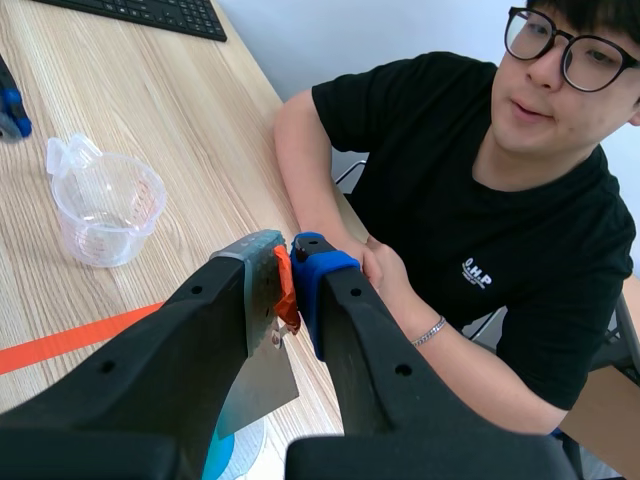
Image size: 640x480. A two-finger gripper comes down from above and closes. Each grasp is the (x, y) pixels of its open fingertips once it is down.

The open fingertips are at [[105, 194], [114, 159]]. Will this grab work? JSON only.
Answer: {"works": true}

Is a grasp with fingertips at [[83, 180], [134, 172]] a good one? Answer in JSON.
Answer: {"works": false, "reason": "slips"}

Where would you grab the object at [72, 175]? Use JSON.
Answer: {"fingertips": [[30, 212], [83, 210]]}

